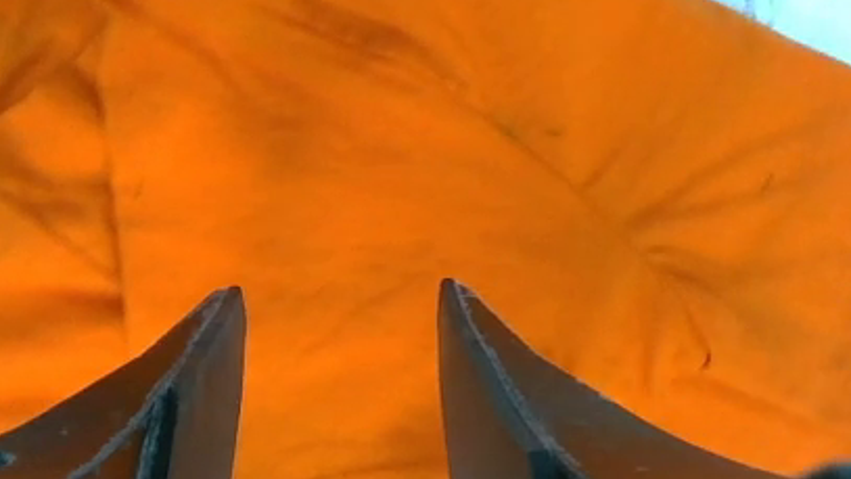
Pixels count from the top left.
For alignment with the orange cloth located at <231, 36>, is a rightward move of the end effector required?
a. Yes
b. No
b
What distance along the pointing axis separates the jaws from the orange cloth located at <231, 36>?
a. 43 cm
b. 15 cm
c. 9 cm
d. 26 cm
c
